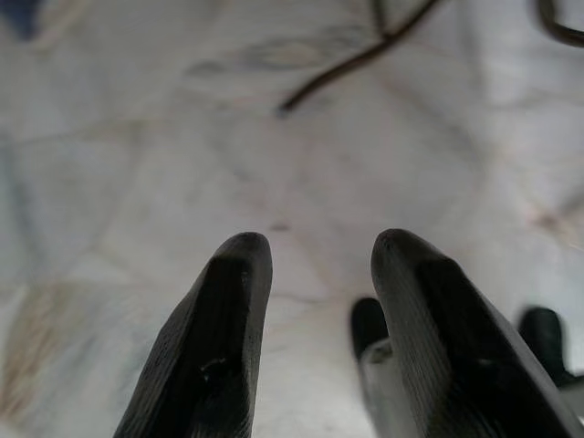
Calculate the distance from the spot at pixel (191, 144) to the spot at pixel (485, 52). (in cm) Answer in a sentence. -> The Euclidean distance from the spot at pixel (191, 144) to the spot at pixel (485, 52) measures 67.4cm.
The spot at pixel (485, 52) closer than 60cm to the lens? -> no
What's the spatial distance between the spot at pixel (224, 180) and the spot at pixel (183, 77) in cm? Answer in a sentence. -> distance from the spot at pixel (224, 180) to the spot at pixel (183, 77) is roughly 25.8cm
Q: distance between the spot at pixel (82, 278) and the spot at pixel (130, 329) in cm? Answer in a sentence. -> Between the spot at pixel (82, 278) and the spot at pixel (130, 329), the distance is 16.2cm.
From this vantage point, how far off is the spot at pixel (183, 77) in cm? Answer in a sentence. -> The depth of the spot at pixel (183, 77) is 81.8cm.
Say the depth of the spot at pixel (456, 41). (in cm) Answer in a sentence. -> The image puts the spot at pixel (456, 41) at a depth of 80.1cm.
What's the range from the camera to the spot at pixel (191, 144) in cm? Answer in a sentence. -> Measured from the camera, the spot at pixel (191, 144) is 79.9cm away.
